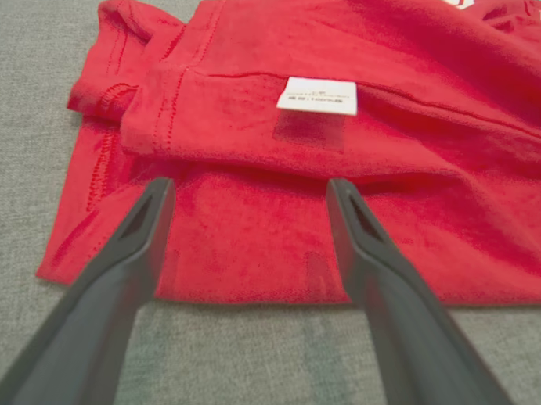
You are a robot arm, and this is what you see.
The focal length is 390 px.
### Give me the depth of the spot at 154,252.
0.084 m.

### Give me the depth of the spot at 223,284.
0.122 m.

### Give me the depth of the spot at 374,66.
0.156 m.

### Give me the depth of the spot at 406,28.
0.164 m.

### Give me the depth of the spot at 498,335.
0.135 m.

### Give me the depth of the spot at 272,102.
0.142 m.

